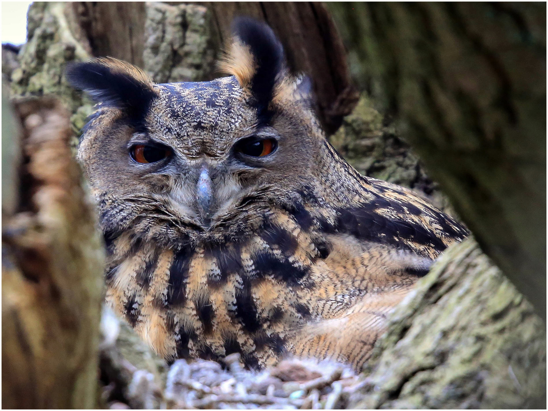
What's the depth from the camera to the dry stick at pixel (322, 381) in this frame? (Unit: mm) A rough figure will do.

454

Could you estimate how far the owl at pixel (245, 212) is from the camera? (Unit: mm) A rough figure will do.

542

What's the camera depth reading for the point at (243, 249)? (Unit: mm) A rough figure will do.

537

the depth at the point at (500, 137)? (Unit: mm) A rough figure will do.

304

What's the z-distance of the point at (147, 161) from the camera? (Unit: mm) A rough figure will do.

547

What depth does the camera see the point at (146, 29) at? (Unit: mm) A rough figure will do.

806

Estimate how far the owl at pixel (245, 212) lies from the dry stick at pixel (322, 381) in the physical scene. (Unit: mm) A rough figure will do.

140

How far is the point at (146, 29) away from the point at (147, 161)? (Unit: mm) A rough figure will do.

304

